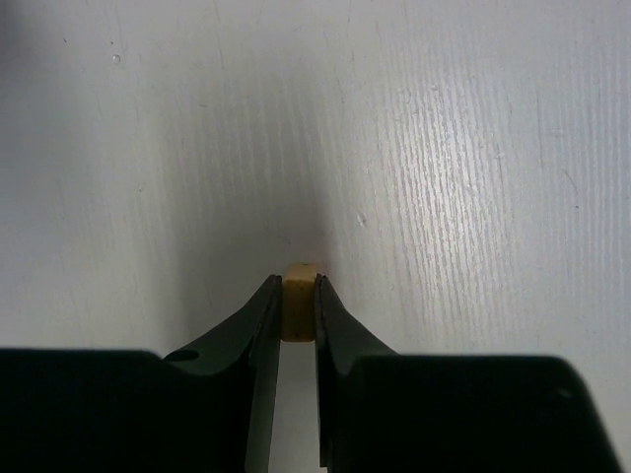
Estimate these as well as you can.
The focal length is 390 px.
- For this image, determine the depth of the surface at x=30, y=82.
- 0.167 metres
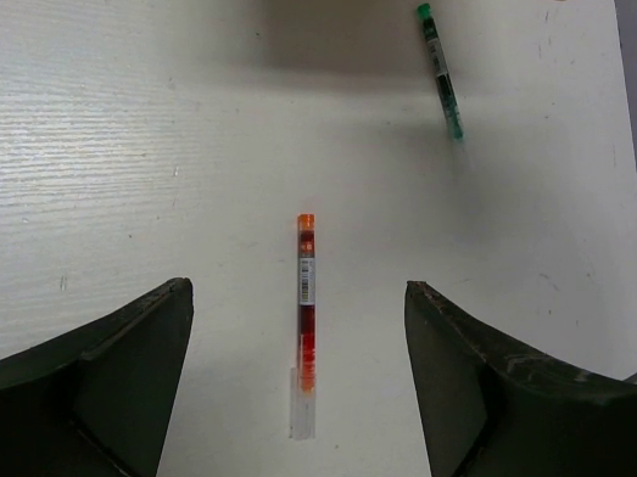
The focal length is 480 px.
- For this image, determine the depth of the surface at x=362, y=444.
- 0.330 metres
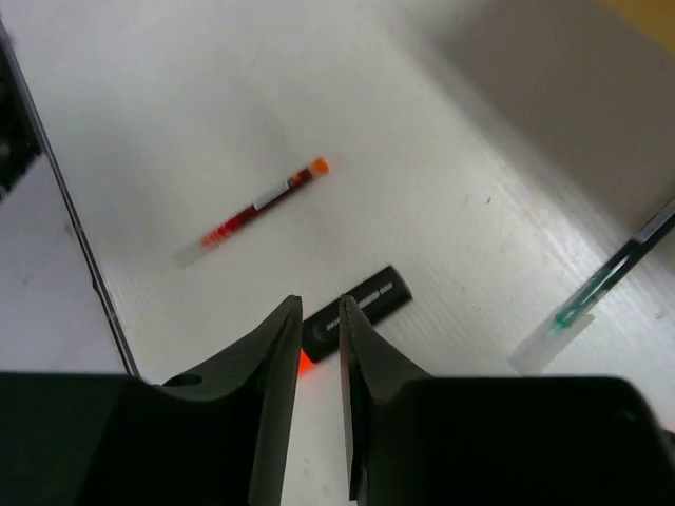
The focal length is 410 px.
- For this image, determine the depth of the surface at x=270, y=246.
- 0.290 metres
